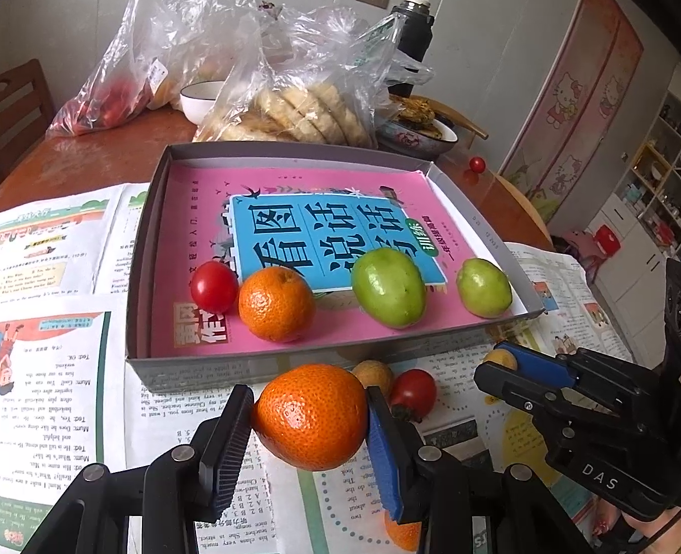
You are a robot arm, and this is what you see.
[INFO] camera range to the spot at 81,325: 14.8 centimeters
[INFO] the spot at 505,333 distance from viewpoint: 23.2 centimeters
[INFO] farther from camera (the spot at 132,442 vs the spot at 460,200): the spot at 460,200
